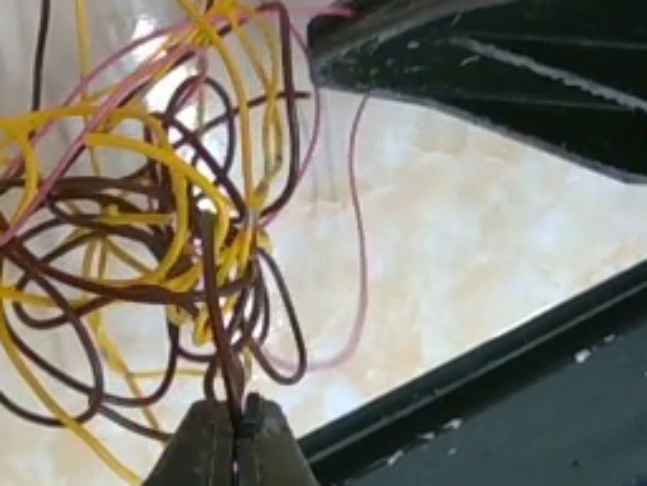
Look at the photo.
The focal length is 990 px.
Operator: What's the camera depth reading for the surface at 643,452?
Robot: approximately 14.1 inches
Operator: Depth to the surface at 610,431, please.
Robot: approximately 13.7 inches
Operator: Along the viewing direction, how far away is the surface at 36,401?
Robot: approximately 9.5 inches
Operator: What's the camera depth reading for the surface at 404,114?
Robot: approximately 11.2 inches
